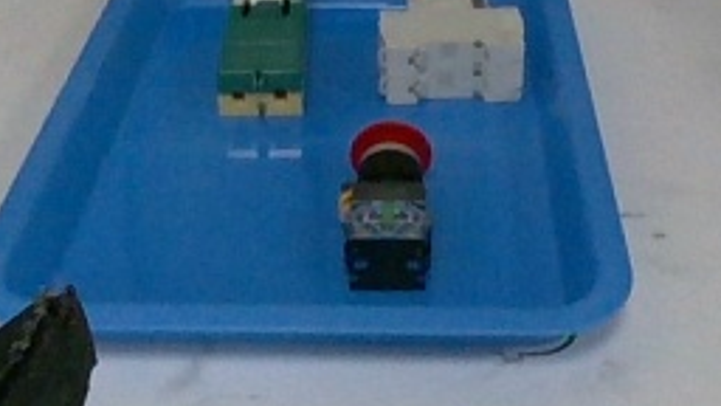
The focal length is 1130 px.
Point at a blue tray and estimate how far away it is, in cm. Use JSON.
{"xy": [190, 221], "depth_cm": 52.6}
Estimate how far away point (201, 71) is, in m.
0.636
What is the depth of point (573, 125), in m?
0.542
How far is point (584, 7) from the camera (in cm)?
71.4
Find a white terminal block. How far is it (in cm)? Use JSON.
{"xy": [454, 46], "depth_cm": 59.5}
